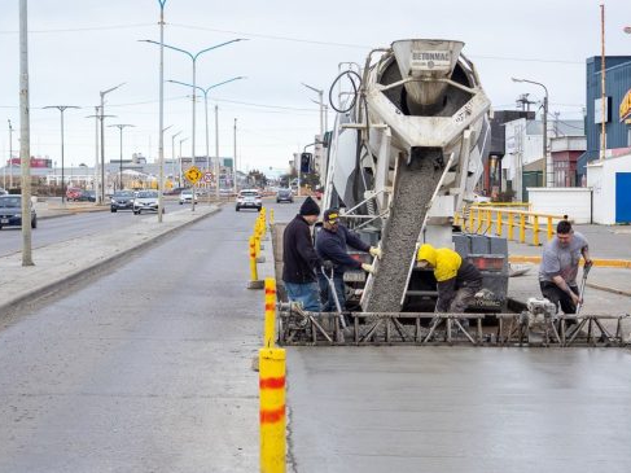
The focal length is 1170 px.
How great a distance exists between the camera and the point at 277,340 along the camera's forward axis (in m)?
13.2

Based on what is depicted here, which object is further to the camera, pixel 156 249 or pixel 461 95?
pixel 156 249

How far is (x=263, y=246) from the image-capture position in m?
31.0

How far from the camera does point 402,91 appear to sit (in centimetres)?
1378

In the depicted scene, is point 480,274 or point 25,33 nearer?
point 480,274

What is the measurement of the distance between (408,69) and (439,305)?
2.78m

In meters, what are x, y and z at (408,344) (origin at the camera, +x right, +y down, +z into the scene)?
(1.04, 1.20, 13.03)

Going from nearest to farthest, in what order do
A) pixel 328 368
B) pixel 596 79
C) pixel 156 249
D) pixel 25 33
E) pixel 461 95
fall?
pixel 328 368 < pixel 461 95 < pixel 25 33 < pixel 156 249 < pixel 596 79

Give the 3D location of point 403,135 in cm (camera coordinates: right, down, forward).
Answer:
(102, -117, 1355)

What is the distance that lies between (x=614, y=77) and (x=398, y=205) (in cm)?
5857

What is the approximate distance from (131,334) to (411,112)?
4262 millimetres

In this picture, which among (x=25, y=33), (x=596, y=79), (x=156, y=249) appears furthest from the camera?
(x=596, y=79)

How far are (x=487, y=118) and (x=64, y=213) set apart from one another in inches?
2499

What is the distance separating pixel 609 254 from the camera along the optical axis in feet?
96.0

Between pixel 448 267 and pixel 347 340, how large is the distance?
1.56m

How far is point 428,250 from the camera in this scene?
13.6 metres

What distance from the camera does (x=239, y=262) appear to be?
1061 inches

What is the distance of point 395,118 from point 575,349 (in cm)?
333

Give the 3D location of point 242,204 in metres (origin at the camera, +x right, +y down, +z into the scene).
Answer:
(-4.71, -2.10, 76.00)

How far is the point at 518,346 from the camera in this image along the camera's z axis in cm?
1304

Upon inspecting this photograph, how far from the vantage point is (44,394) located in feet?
32.6

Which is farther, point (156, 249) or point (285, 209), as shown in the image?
point (285, 209)

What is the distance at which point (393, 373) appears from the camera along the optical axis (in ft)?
36.3
